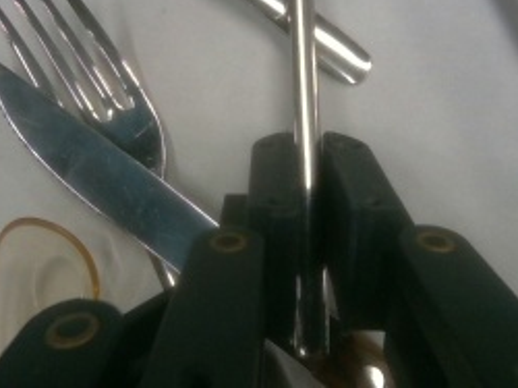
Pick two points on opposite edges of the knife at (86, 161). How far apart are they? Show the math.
Actual size ≈ 1.4 cm
Edges: (68, 186), (104, 138)
Size in the image = √((104 − 68)² + (186 − 138)²) = 60 px
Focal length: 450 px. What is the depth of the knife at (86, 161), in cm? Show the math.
Distance = focal length × actual size / size in the image = 450 × 1.4 / 60 = 10.5 cm
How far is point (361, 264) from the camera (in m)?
0.069
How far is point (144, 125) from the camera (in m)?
0.113
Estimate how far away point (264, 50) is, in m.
0.118
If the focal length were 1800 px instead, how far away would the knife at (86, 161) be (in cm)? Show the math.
Distance = focal length × actual size / size in the image = 1800 × 1.4 / 60 = 42.0 cm
